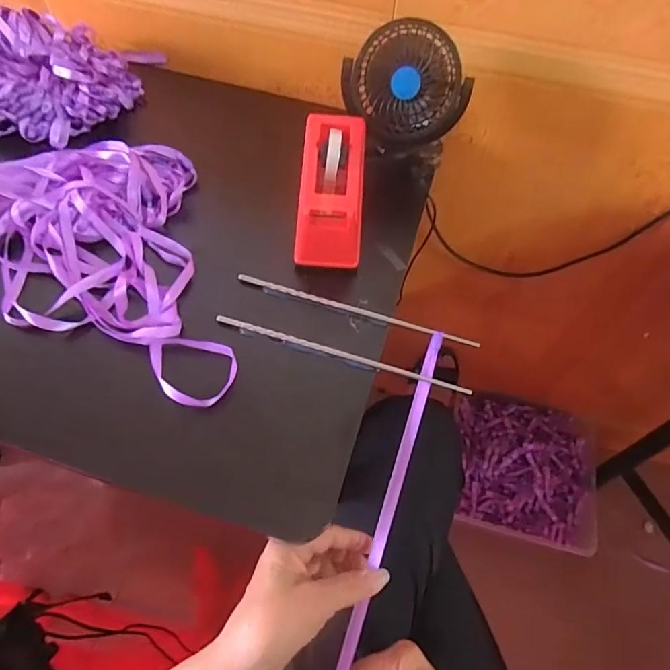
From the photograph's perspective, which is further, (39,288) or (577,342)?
(577,342)

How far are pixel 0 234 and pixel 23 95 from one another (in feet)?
0.621

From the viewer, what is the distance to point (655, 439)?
928 millimetres

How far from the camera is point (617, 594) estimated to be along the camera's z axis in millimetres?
1117

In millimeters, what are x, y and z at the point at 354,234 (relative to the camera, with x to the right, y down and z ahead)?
(18, -91, 439)

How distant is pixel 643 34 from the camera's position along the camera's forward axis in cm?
49.0

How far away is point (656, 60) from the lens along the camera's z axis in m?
0.502

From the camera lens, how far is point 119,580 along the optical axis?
0.996m

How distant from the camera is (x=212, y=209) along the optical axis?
61.0 centimetres

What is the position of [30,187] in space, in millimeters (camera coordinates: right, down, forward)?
(-306, -149, 489)

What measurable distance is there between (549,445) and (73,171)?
985 millimetres

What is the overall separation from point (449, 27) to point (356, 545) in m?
0.529

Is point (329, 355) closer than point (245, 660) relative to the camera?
No

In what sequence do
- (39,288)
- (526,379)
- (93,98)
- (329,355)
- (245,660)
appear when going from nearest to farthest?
(245,660)
(329,355)
(39,288)
(93,98)
(526,379)

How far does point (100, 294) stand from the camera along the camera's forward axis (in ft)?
1.424

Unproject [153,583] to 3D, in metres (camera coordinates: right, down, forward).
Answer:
(-0.373, 0.510, 0.996)

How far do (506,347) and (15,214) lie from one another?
0.871m

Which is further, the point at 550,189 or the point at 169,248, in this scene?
the point at 550,189

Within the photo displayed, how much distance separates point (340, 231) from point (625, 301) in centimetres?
61.1

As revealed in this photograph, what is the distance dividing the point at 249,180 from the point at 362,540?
0.458 meters

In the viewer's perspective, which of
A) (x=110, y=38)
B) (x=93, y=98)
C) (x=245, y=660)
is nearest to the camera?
(x=245, y=660)

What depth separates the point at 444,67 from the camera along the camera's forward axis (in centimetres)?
50.7

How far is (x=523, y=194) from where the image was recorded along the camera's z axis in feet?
2.223
